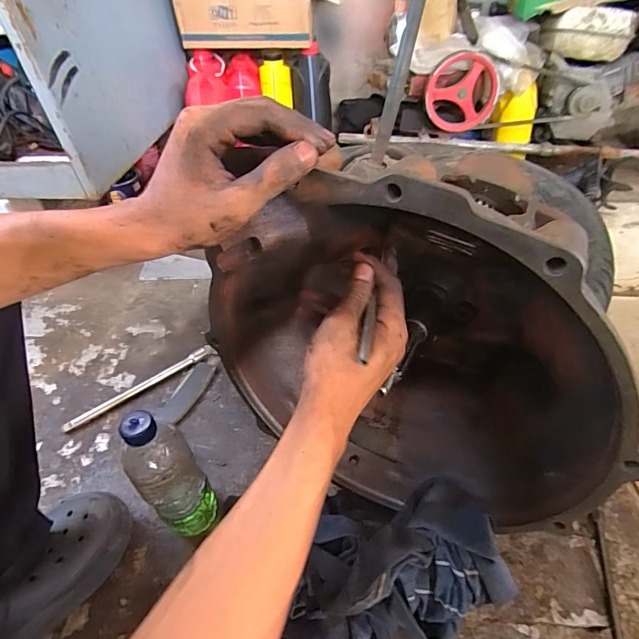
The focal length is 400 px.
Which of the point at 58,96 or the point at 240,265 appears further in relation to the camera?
the point at 58,96

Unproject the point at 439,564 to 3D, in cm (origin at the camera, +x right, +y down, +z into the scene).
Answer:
(11.8, 24.0, 39.4)

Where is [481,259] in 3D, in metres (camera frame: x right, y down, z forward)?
(0.155, -0.057, 0.385)

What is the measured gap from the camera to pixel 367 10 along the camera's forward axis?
117.0 centimetres

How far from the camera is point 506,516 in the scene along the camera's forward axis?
373 mm

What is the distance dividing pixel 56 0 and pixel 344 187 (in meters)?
0.829

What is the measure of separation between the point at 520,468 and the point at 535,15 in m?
1.162

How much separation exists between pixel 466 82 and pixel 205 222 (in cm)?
109.3

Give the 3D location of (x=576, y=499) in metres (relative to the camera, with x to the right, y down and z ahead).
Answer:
(0.201, 0.141, 0.314)

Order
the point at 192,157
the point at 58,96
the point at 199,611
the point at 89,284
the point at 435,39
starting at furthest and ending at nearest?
1. the point at 435,39
2. the point at 89,284
3. the point at 58,96
4. the point at 192,157
5. the point at 199,611

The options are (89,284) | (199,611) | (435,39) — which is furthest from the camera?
(435,39)

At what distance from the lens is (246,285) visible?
0.402m

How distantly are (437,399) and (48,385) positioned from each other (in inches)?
26.36

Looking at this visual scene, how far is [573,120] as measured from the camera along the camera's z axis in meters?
1.108

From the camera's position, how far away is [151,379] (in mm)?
697

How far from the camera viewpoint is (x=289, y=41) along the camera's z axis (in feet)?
3.603

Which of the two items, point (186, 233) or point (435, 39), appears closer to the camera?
point (186, 233)

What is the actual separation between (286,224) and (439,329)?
0.238 metres

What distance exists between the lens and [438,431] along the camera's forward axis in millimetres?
463

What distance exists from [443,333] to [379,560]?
0.257 m

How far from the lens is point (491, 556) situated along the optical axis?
36.0 centimetres

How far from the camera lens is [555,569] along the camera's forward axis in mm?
476

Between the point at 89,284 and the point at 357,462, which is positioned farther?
the point at 89,284
